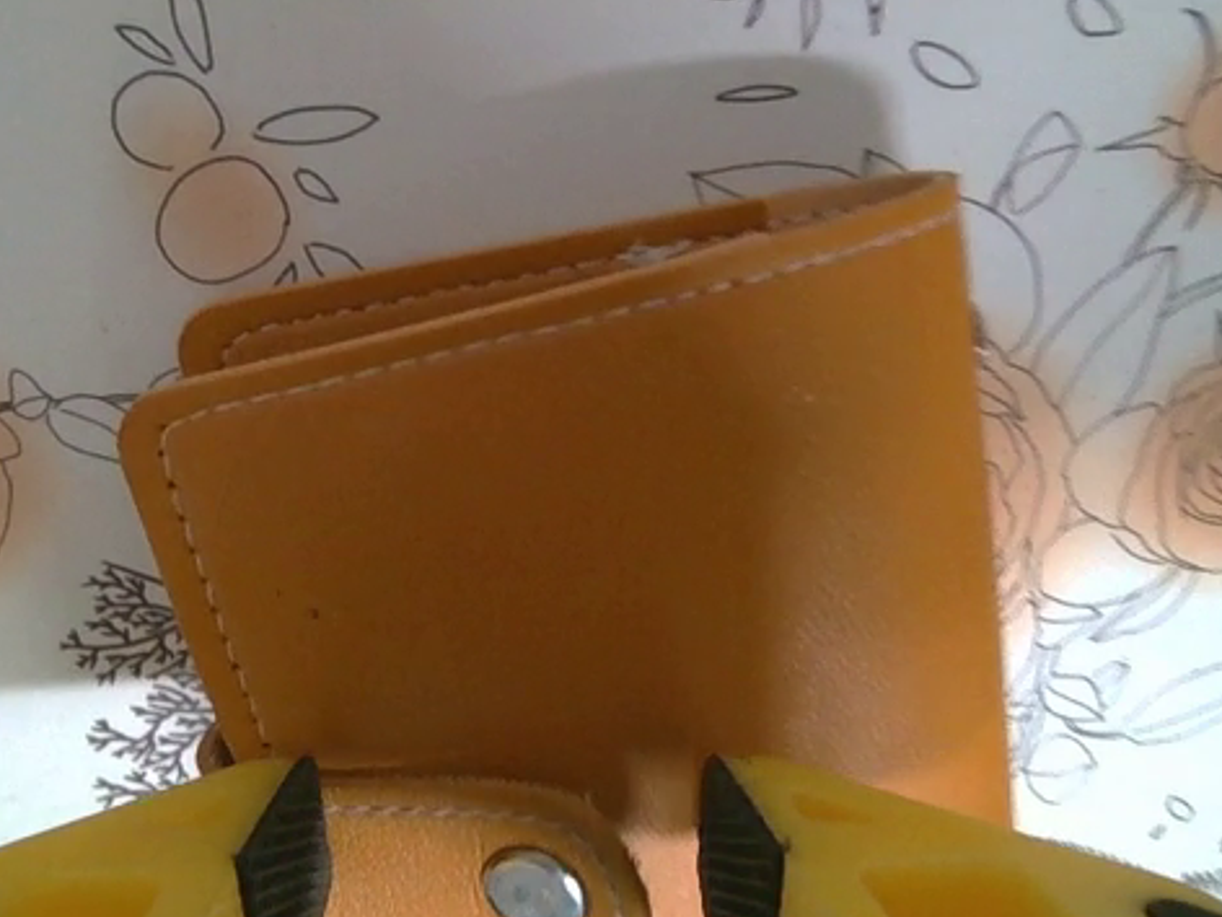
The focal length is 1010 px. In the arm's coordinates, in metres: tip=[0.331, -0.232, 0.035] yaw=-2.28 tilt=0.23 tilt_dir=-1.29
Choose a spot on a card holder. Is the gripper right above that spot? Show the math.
Card holder: pixel (614, 514)
Going straight down, the gripper lands at: (512, 803)
Error right in the image ~ 0.009 m
Error up in the image ~ 0.028 m
Image right, in the arm's axes = (cos(yaw), sin(yaw)) = (cos(-2.28), sin(-2.28)) = (-0.651, -0.759)
Image up, in the arm's axes = (-sin(yaw), cos(yaw)) = (0.759, -0.651)
Move = error right * image right + error up * image up = 0.009 * (-0.651, -0.759) + 0.028 * (0.759, -0.651) = (0.015, -0.025) m
Goal = tip + move = (0.331, -0.232) + (0.015, -0.025) = (0.346, -0.257) m
Distance to move = sqrt(0.015**2 + (-0.025)**2) = 0.029 m
Lined up (within 0.02 m)? 0.029 >= 0.02, so no
